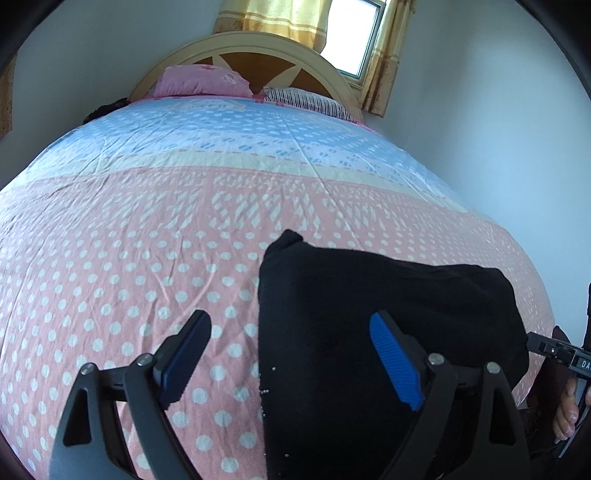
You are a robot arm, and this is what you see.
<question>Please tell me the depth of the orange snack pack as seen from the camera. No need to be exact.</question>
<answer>Not in this picture</answer>
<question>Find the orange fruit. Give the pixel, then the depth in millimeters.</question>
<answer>Orange fruit not found</answer>
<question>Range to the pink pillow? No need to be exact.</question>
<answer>914 mm</answer>
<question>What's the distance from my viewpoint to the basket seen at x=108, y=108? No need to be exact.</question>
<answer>No basket in this image</answer>
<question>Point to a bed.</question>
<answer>x=129, y=240</answer>
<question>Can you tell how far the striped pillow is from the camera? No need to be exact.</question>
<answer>1206 mm</answer>
